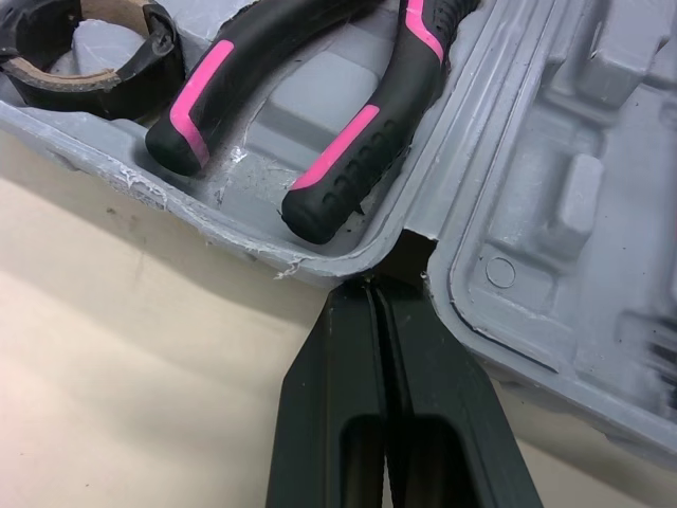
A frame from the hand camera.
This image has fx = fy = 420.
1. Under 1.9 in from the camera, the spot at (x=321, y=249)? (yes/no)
no
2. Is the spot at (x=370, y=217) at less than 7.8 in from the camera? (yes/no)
yes
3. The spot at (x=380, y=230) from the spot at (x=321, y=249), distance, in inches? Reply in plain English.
0.6 in or so.
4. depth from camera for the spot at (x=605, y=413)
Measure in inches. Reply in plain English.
Somewhere near 3.0 in.
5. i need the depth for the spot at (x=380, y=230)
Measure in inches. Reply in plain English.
Its depth is about 3.4 in.
